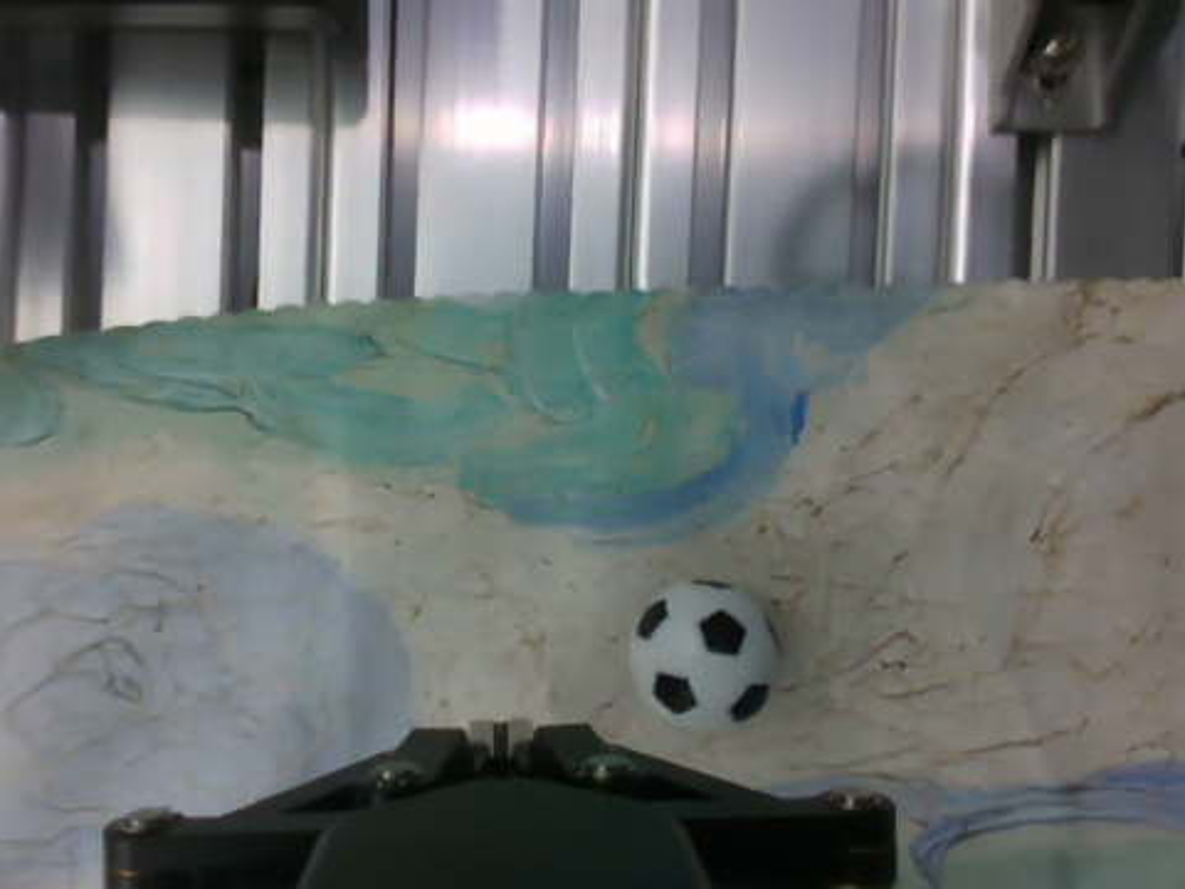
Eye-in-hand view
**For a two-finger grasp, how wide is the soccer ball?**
The soccer ball is approximately 3.3 cm in width.

